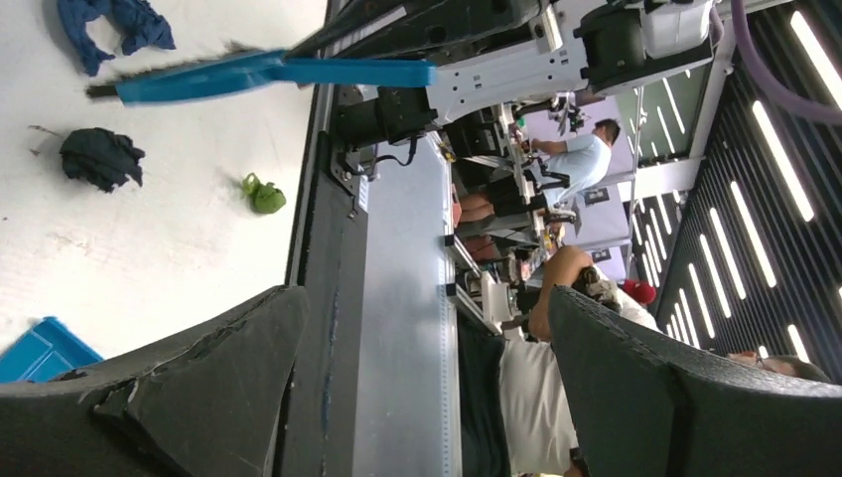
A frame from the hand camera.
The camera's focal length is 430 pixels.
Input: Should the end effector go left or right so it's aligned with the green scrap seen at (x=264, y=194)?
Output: left
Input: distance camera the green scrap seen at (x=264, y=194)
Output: 41.4 cm
